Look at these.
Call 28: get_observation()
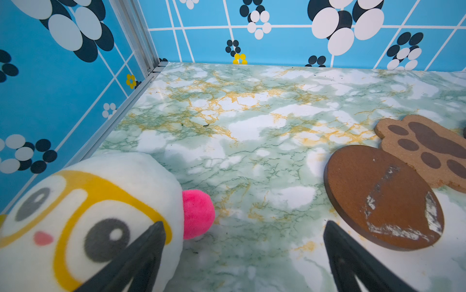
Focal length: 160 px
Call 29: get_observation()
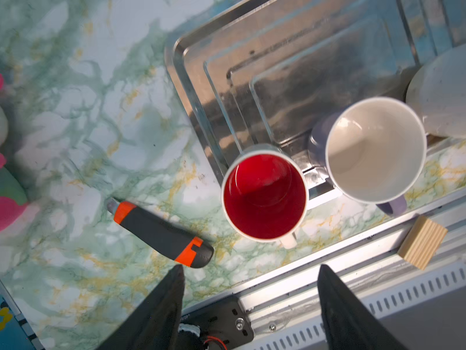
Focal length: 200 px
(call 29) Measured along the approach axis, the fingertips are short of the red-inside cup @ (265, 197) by 15.8 cm.
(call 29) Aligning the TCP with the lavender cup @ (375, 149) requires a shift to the right.
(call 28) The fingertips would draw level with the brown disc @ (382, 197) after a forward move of 6.9 cm.
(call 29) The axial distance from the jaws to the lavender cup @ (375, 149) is 14.8 cm.
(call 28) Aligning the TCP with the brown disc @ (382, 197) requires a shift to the right.
